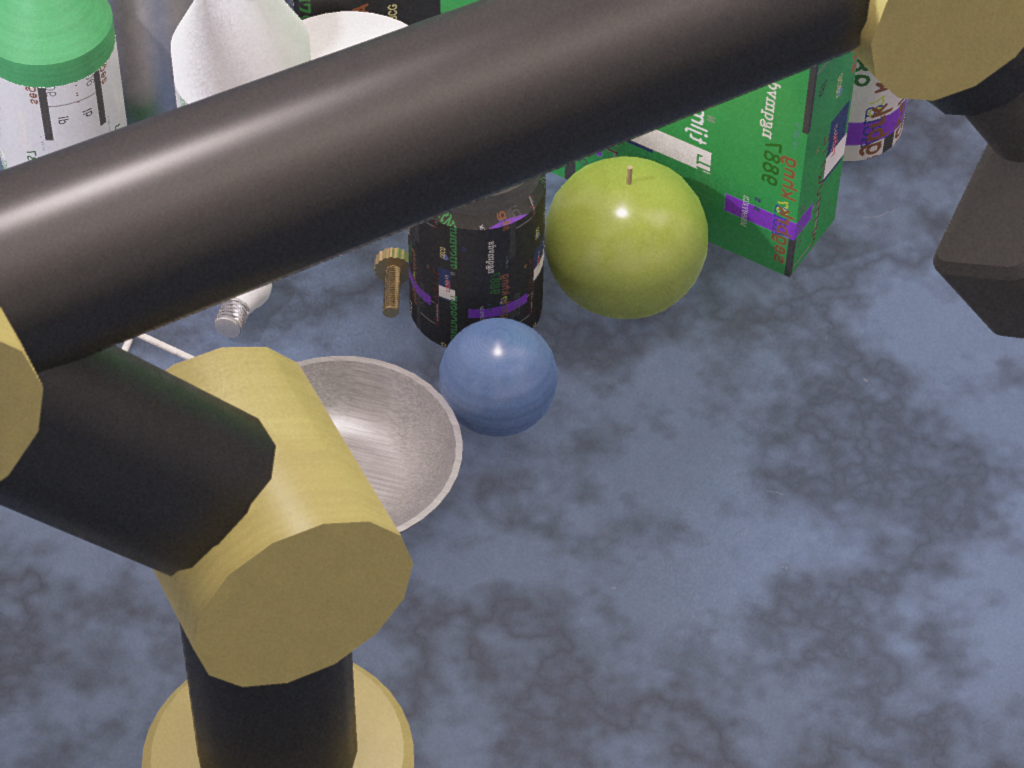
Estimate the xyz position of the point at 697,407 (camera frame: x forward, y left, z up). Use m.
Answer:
(1.256, -0.087, -0.011)

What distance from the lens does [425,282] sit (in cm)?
124.8

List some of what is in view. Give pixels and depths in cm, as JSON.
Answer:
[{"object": "ball", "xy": [498, 377], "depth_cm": 120.3}]

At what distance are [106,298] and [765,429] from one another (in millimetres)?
487

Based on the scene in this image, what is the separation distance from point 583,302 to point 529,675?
0.202m

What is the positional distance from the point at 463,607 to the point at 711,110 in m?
0.270

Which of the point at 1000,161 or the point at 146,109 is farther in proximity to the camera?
the point at 146,109

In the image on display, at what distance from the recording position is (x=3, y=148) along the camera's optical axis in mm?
1321

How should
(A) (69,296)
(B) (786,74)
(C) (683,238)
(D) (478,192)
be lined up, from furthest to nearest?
(C) (683,238) > (B) (786,74) > (D) (478,192) > (A) (69,296)

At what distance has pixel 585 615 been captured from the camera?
1.175m

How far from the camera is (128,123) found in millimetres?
1373

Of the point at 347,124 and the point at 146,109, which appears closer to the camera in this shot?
the point at 347,124

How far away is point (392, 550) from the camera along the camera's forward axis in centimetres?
94.5

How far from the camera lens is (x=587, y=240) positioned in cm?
124.5

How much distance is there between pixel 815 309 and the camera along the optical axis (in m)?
1.299

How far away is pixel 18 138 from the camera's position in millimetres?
1303

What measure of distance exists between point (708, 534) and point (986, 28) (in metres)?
0.299

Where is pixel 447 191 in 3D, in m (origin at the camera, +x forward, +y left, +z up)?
(0.895, 0.022, 0.064)
